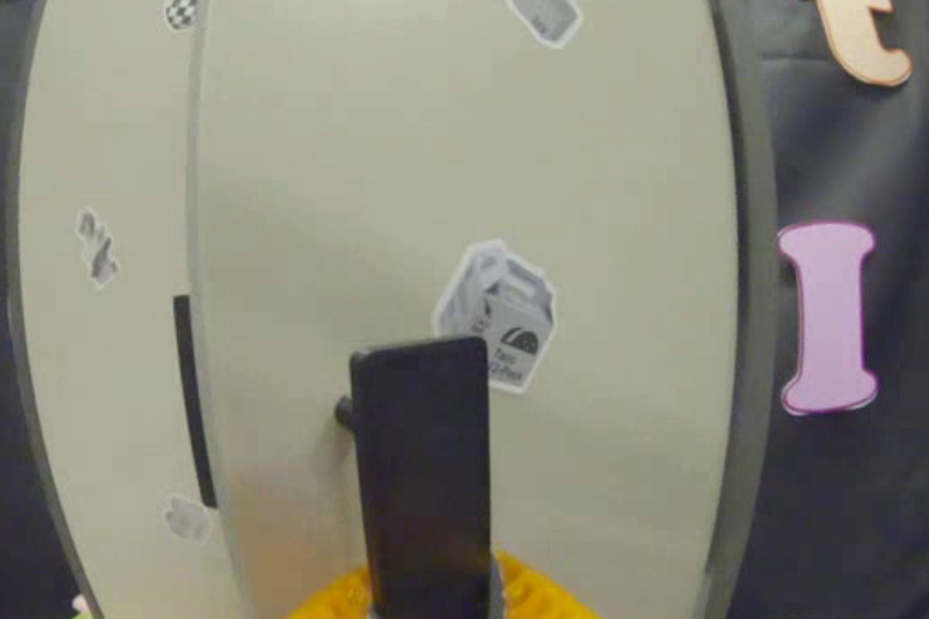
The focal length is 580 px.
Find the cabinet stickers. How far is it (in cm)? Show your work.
Location: (503, 314)
Edge pixels: (445, 288), (551, 341)
Apparent span = √((551 - 445)² + (341 - 288)²) = 119 px
Physical span ≈ 3.2 cm
Distance from the camera = focal length × physical span / apparent span = 580 × 3.2 / 119 = 15.6 cm
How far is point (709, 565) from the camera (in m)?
0.148
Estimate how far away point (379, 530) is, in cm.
11.0
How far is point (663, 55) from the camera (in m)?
0.128
